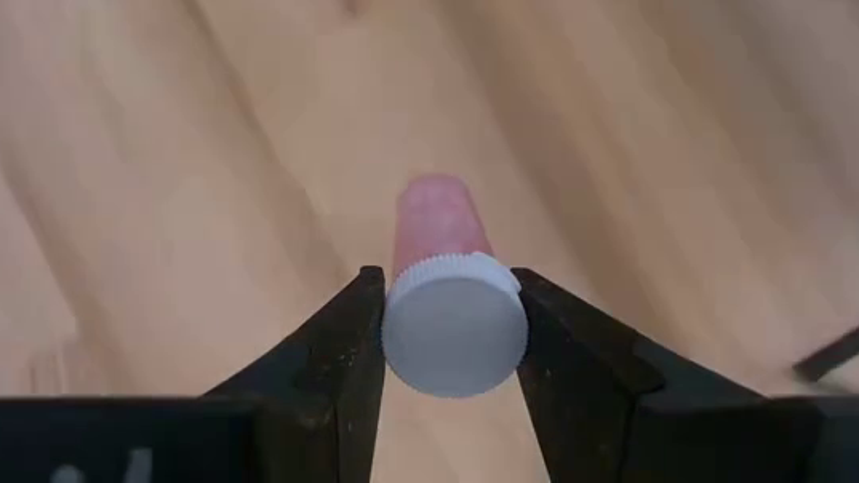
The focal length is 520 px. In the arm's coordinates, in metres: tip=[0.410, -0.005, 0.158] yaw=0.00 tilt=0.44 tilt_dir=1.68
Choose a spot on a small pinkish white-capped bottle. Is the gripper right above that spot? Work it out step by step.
Small pinkish white-capped bottle: pixel (440, 291)
Spot straight below the gripper: (455, 285)
Gap right in the picture ≈ -0.004 m
Gap up in the picture ≈ 0.001 m
Picture right, in the arm's axes = (cos(yaw), sin(yaw)) = (cos(0.00), sin(0.00)) = (1.000, 0.000)
Picture up, in the arm's axes = (-sin(yaw), cos(yaw)) = (0.000, 1.000)
Move = gap right × picture right + gap up × picture up = -0.004 × (1.000, 0.000) + 0.001 × (0.000, 1.000) = (-0.004, 0.001) m
New position = tip + move = (0.410, -0.005) + (-0.004, 0.001) = (0.406, -0.004) m
Distance to move = √((-0.004)² + 0.001²) = 0.004 m
Lined up (within 0.02 m)? 0.004 < 0.02, so yes
